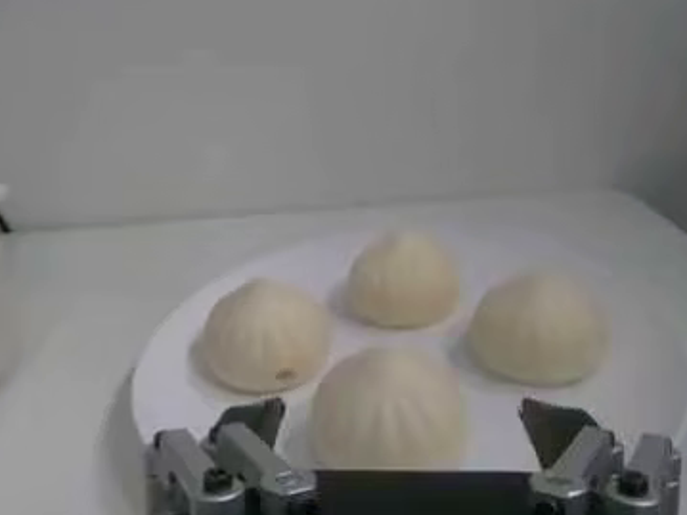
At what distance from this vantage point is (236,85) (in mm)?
584

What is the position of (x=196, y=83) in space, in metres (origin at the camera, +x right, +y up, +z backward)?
(-0.135, 0.160, -0.584)

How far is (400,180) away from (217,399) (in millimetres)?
318

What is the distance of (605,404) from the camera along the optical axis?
35.4 centimetres

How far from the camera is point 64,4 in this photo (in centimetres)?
56.2

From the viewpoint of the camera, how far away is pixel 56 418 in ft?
1.291

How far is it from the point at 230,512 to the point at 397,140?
499mm

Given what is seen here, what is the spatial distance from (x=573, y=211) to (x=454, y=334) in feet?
0.833

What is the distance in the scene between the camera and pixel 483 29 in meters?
0.565

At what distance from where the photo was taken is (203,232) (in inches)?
25.51

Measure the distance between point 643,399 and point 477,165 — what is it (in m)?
0.317

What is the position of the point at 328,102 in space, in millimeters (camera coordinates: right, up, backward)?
(-13, 145, -590)

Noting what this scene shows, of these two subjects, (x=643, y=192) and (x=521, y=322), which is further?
(x=643, y=192)

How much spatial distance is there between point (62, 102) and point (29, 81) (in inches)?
1.27

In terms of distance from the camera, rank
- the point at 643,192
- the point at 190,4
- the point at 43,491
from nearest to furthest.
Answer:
the point at 43,491
the point at 190,4
the point at 643,192

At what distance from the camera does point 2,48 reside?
0.576 m

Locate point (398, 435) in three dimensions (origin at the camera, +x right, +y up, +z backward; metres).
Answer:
(0.026, -0.084, -0.293)

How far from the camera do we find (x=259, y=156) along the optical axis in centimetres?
61.0

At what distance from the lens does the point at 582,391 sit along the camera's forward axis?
1.207ft

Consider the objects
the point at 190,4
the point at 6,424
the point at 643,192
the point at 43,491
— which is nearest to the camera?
the point at 43,491

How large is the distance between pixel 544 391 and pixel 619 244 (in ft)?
0.865

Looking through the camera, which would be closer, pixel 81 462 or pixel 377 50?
pixel 81 462
